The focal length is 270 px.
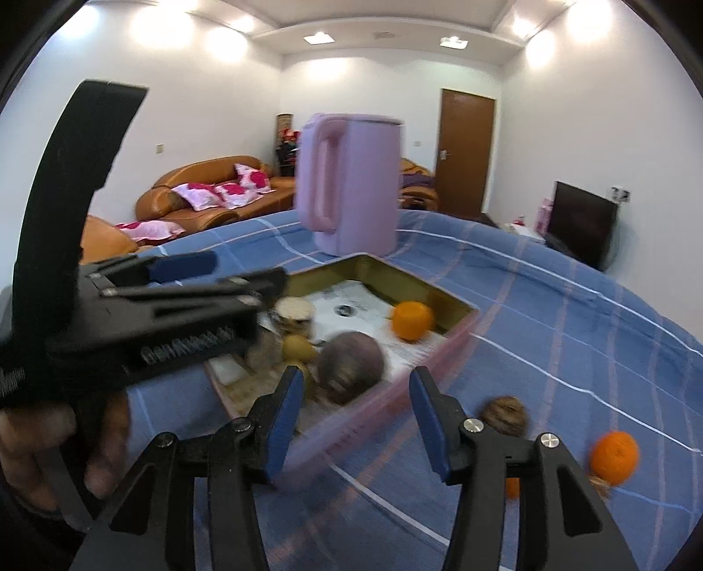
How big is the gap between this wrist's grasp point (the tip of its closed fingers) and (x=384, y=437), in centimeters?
6.2

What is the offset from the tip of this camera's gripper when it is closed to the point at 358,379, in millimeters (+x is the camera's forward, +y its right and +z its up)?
(25, 1, -9)

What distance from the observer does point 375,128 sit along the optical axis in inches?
11.74

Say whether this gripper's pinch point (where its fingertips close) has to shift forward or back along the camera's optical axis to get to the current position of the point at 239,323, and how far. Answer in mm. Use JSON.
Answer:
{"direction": "back", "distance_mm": 40}

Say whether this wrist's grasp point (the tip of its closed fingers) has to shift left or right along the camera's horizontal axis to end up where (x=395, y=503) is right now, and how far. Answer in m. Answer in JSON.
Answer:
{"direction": "right", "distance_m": 0.022}

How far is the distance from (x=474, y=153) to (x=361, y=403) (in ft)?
14.45

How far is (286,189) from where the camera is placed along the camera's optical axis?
2899 mm

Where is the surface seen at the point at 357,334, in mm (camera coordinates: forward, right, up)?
(175, 2, -21)

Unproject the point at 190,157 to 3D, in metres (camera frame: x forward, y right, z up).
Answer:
(2.233, -1.795, 1.587)

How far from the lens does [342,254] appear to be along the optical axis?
39.4 centimetres

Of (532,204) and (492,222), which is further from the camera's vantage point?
(492,222)

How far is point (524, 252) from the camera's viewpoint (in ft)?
1.09

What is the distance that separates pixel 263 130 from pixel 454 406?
14.497 feet

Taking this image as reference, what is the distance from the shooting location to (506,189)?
9.601 feet

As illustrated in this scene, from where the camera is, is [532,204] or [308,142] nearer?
[308,142]

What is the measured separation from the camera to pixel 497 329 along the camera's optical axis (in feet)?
0.85

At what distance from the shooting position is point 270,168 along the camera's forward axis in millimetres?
3387

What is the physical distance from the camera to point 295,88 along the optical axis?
331.2cm

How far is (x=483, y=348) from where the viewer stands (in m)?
0.23

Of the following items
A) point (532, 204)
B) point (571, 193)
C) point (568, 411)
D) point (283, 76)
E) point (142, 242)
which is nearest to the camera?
point (568, 411)

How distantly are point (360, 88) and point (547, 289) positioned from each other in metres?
4.36

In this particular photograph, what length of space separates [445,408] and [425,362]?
0.242ft

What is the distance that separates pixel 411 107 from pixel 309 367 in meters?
4.33

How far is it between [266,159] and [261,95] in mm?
1095

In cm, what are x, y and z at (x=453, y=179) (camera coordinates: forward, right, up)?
(367.9, 153.9, 189.4)

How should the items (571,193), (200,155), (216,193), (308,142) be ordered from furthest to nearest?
(200,155)
(216,193)
(571,193)
(308,142)
